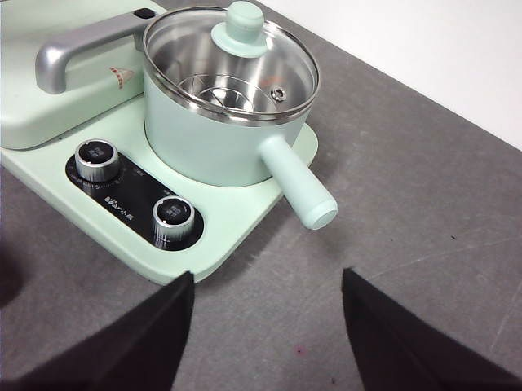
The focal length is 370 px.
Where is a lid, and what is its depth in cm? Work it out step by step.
Location: (234, 68)
Edges: (150, 74), (312, 57)
Apparent size = √((312 − 150)² + (74 − 57)²) = 163 px
True size ≈ 14.8 cm
Depth = focal length × true size ÷ apparent size = 370 × 14.8 ÷ 163 = 33.6 cm
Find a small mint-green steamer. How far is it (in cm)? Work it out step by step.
Location: (253, 71)
Edges: (146, 133), (309, 111)
Apparent size = √((309 − 146)² + (133 − 111)²) = 164 px
True size ≈ 15.3 cm
Depth = focal length × true size ÷ apparent size = 370 × 15.3 ÷ 164 = 34.5 cm
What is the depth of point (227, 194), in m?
0.344
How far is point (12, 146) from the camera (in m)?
0.308
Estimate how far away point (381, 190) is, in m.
0.485
